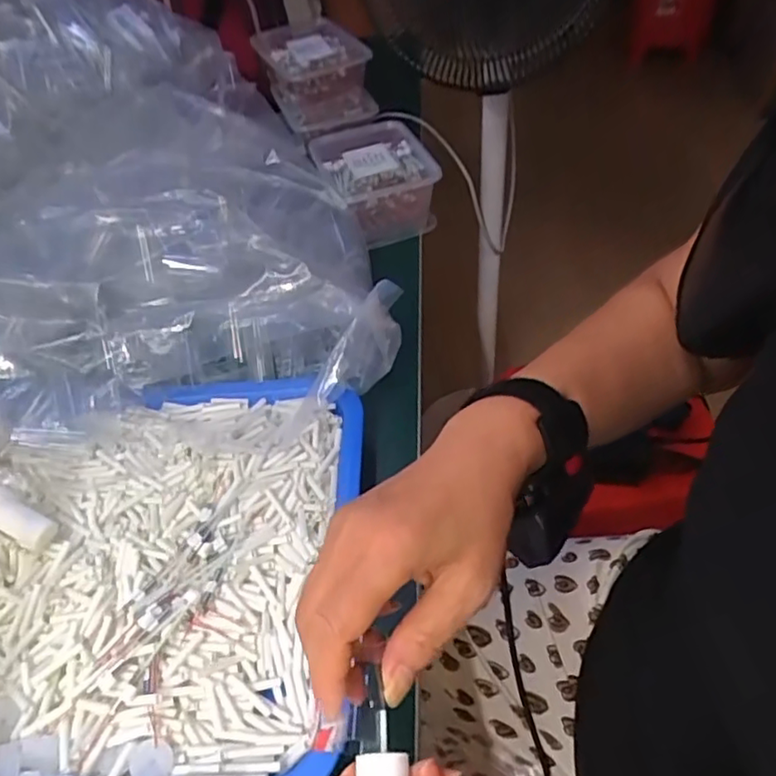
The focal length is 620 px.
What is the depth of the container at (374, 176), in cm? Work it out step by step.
Edges: (351, 127), (420, 234)
True span ≈ 14.3 cm
Apparent span = √((420 − 351)² + (234 − 127)²) = 127 px
Depth = focal length × true span ÷ apparent span = 620 × 14.3 ÷ 127 = 69.8 cm
